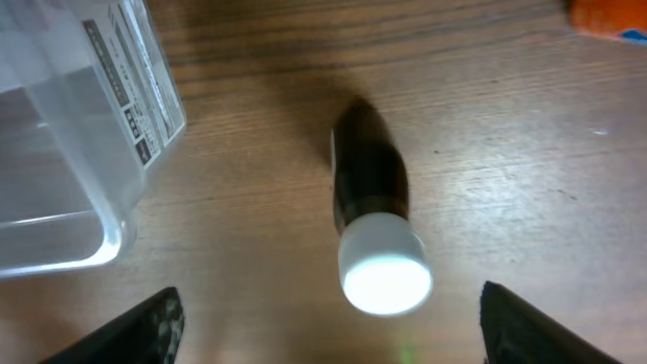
Where in the image do you see the bottle, and how far from the camera (in cm)? It may not be in the frame, in which case answer "not visible". Answer: (x=373, y=221), 12 cm
